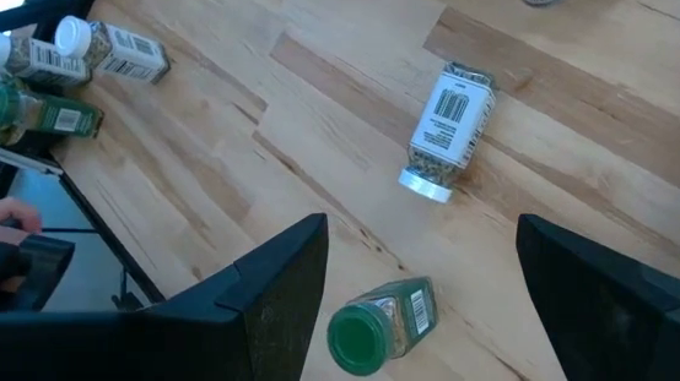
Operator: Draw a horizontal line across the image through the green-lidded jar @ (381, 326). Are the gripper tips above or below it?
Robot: Above.
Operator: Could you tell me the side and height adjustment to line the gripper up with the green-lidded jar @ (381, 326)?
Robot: Left 1.5 cm; down 13.1 cm.
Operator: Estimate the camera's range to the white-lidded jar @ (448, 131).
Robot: 30.8 cm.
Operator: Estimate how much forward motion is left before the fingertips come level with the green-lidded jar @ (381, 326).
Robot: 10.3 cm.
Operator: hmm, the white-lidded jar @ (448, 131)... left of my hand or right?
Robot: Right.
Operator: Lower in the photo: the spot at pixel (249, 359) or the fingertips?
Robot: The spot at pixel (249, 359).
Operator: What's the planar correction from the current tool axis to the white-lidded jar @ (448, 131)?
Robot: Right 3.6 cm; down 3.1 cm.
